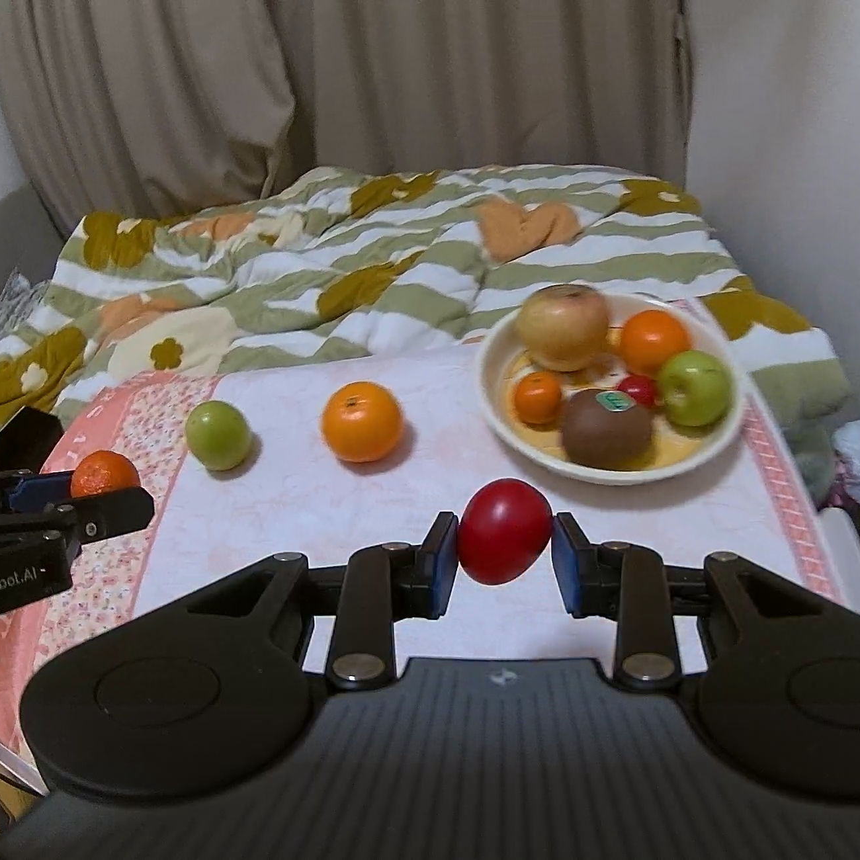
Q1. Someone faces the lens and wants the green fruit seen at 217,431. Starting from the tangerine seen at 360,416, which way should they reach, their right or left?
A1. Right.

Q2. Dragging a cursor across the photo from the left edge to the right edge, which would it pass first, the tangerine seen at 360,416 or the green fruit seen at 217,431?
A2. The green fruit.

Q3. If an editor dragged the two together until they overlapped, respecting occlusion by depth, which of the green fruit seen at 217,431 or the cherry tomato seen at 507,524 would stay fully visible?
A3. The cherry tomato.

Q4. If a report wrongly lists one of the tangerine seen at 360,416 or the cherry tomato seen at 507,524 as the larger, which one does it list?
A4. The cherry tomato.

Q5. Which would use up more space in a suitcase: the cherry tomato seen at 507,524 or the tangerine seen at 360,416?
A5. The tangerine.

Q6. In a depth visualization where nearer surfaces are drawn brighter, which would appear brighter, the green fruit seen at 217,431 or the cherry tomato seen at 507,524?
A6. The cherry tomato.

